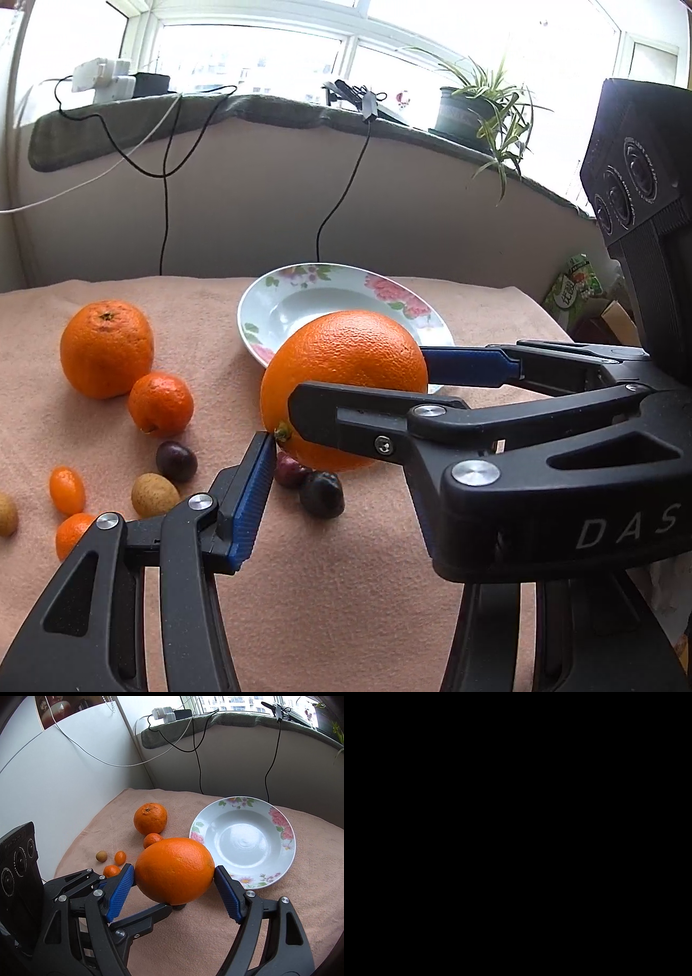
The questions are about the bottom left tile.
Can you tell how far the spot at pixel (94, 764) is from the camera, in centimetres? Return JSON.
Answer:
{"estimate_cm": 35.2}
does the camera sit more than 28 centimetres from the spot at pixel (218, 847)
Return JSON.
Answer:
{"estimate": false}
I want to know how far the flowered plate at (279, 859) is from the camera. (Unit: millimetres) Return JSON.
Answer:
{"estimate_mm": 142}
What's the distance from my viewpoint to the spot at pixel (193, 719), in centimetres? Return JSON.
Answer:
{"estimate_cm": 28.4}
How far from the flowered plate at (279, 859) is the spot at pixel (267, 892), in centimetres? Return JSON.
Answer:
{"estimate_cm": 5.1}
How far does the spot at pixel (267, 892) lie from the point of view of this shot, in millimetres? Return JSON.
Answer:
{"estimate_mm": 137}
